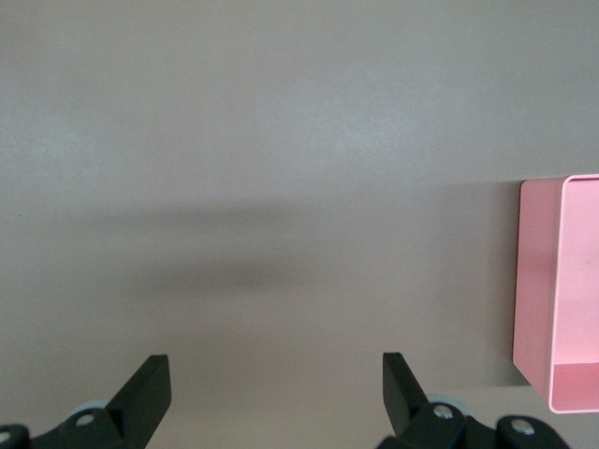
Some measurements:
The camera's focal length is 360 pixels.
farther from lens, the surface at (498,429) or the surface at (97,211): The surface at (97,211)
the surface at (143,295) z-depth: 556 mm
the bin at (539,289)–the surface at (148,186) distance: 570 mm
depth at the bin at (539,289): 491 mm
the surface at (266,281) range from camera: 553 mm
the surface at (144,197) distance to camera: 532 mm
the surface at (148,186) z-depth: 529 mm
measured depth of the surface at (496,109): 511 mm
